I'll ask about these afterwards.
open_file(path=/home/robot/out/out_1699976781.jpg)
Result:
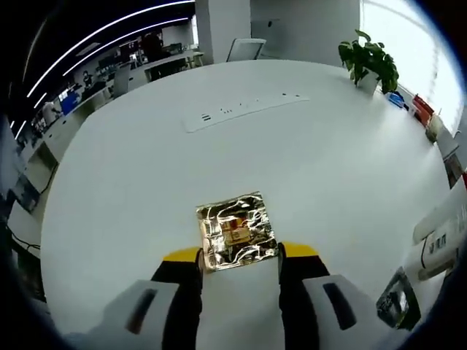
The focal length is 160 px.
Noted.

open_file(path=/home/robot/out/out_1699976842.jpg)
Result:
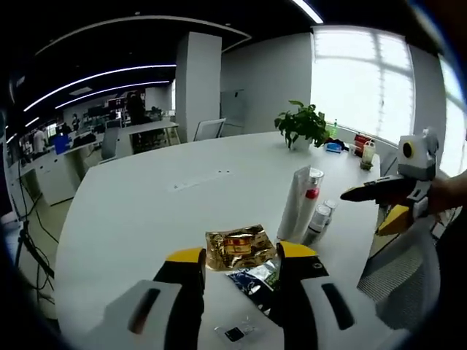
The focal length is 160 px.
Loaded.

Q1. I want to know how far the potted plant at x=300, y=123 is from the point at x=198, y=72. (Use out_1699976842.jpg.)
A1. 95.1 inches

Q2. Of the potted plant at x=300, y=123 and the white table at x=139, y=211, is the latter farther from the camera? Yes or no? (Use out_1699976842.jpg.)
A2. no

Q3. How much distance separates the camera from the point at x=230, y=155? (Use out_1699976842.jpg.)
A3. 33.6 inches

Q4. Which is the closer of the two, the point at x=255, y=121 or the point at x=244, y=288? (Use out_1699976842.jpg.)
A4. the point at x=244, y=288

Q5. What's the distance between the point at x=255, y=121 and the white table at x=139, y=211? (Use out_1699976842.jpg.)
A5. 119.5 inches

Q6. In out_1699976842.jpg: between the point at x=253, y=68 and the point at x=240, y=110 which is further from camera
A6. the point at x=240, y=110

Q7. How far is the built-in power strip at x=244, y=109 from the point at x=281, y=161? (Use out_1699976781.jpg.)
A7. 5.8 inches

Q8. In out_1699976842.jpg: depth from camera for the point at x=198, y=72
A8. 92.4 inches

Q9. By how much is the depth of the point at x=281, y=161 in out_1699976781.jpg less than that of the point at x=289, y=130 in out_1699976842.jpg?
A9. 30.3 inches

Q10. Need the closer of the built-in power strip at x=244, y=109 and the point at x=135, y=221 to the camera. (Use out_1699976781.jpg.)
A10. the point at x=135, y=221

